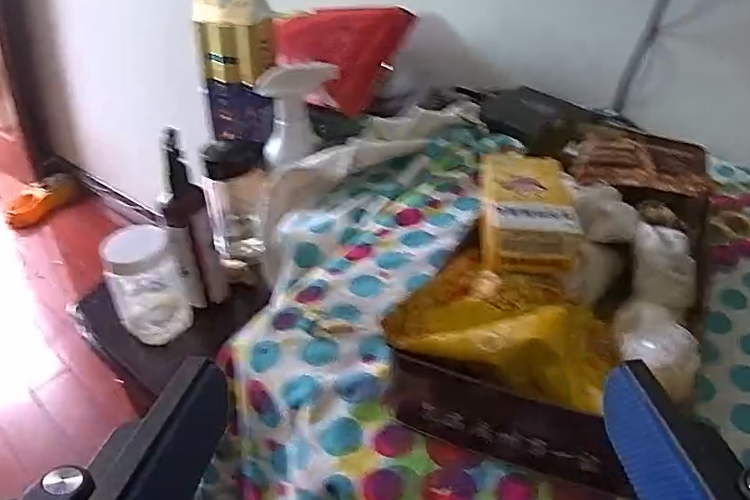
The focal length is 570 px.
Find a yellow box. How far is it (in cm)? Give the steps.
Pixel: (528, 223)
Edges: (482, 214), (576, 214)
Size in the image = 576 - 482 = 94 px
Real size ≈ 5.6 cm
Distance = focal length · real size / size in the image = 570 · 5.6 / 94 = 34.0 cm
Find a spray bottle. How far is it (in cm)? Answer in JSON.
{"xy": [286, 84], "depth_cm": 58.3}
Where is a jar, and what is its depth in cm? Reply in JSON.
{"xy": [143, 277], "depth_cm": 50.8}
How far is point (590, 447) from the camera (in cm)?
23.8
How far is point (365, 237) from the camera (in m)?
0.455
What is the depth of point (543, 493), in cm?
25.1
